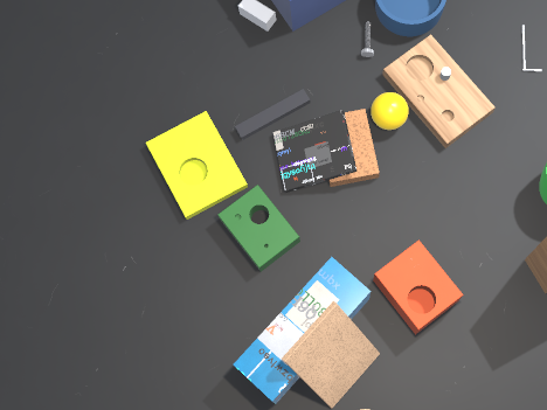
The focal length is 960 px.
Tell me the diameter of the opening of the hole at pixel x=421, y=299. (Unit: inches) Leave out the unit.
1
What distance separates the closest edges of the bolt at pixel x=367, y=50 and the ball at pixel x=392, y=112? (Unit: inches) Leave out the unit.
2
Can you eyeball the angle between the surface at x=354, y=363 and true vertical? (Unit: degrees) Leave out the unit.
37
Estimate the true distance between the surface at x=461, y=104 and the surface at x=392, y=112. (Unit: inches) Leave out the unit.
3
